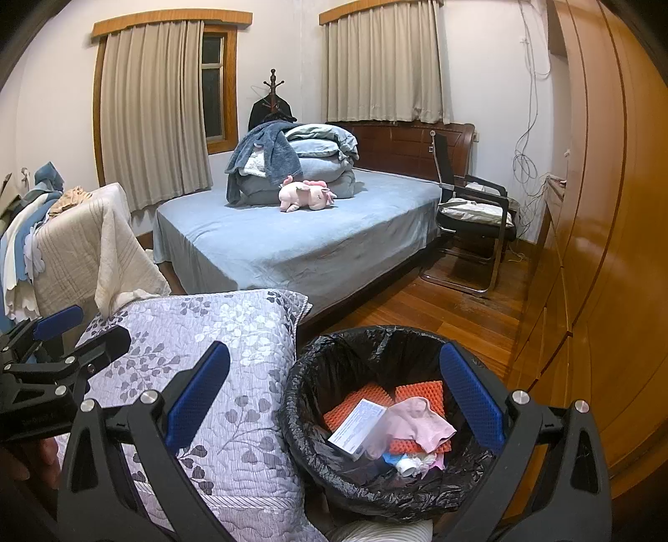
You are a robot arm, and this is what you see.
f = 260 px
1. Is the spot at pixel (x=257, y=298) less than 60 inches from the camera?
yes
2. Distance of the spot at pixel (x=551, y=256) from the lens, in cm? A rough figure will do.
Around 77 centimeters.
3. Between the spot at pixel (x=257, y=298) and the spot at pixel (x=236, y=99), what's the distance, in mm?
That's roughly 2833 millimeters.
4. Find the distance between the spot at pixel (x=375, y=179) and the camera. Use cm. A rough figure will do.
Somewhere near 201 centimeters.
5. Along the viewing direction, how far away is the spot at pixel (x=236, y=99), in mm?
2274 millimeters, roughly.
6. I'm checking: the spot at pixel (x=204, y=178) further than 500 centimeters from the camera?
no
